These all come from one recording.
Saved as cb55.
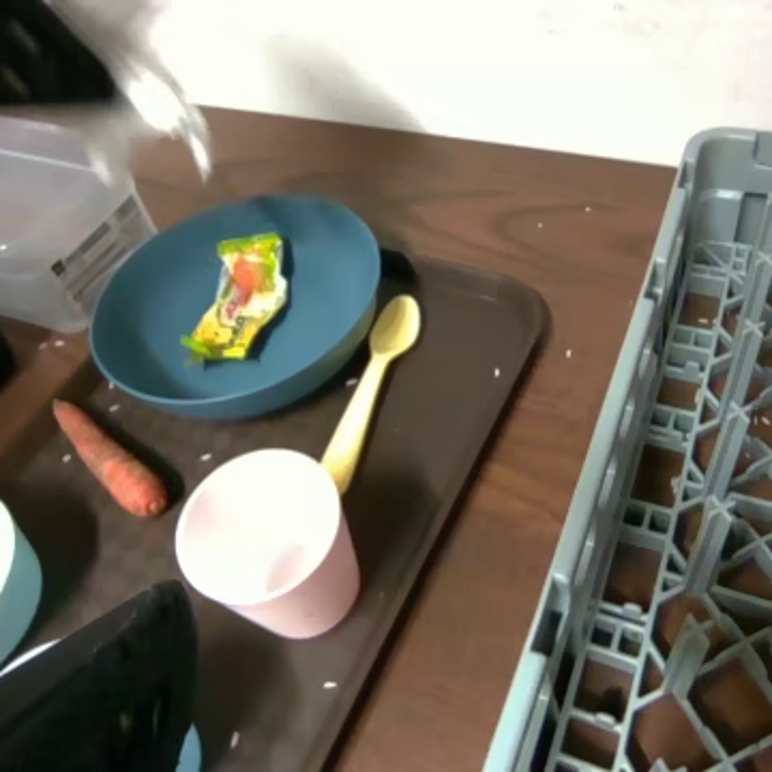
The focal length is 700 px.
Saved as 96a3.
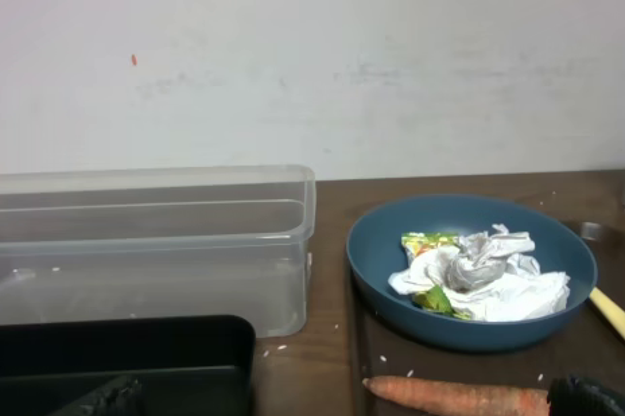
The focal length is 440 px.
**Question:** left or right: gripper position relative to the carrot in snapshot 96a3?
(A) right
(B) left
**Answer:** (B) left

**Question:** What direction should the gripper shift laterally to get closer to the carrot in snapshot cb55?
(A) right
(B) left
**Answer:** (B) left

